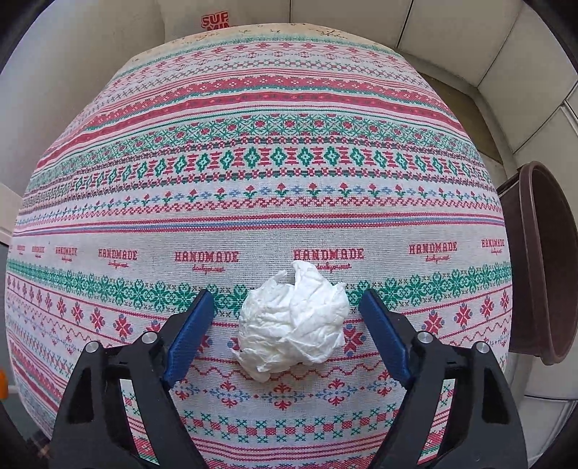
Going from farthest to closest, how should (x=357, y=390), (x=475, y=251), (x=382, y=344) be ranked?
(x=475, y=251)
(x=357, y=390)
(x=382, y=344)

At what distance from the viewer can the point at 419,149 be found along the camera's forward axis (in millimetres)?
153

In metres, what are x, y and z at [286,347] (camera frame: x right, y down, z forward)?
(-0.001, 0.047, 0.085)

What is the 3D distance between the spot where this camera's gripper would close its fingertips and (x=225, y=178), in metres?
0.087

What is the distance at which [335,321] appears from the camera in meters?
0.090

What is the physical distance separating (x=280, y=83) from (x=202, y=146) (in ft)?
0.317

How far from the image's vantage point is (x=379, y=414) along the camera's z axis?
9.6 centimetres

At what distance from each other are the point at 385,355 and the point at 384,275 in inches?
2.16

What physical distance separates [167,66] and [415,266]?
0.353 metres

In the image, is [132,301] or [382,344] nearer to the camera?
[382,344]

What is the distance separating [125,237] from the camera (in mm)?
126

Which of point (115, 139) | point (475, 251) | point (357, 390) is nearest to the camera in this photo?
point (357, 390)

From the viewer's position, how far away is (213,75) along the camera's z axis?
7.07 inches

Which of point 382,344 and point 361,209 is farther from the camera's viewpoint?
point 361,209

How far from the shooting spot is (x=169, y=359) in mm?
63

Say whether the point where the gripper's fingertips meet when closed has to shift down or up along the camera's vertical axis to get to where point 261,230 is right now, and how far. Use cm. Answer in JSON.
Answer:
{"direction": "up", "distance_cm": 4.0}

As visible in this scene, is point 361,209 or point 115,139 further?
point 115,139

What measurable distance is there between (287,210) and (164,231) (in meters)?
0.080

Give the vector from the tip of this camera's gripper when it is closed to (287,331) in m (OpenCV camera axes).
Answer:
(-0.002, 0.003, -0.043)

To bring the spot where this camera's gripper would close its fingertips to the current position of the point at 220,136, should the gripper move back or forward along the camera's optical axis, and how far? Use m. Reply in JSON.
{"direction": "forward", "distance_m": 0.024}

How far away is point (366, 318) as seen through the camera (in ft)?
0.340

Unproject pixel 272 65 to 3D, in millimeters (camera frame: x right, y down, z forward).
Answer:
(-17, -180, 184)

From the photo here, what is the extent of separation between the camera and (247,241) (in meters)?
0.127

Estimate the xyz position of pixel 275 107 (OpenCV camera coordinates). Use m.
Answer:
(-0.011, -0.104, 0.160)

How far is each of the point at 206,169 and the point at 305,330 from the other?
0.121m

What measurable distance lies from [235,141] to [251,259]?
0.088 m

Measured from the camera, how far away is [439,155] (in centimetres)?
15.1
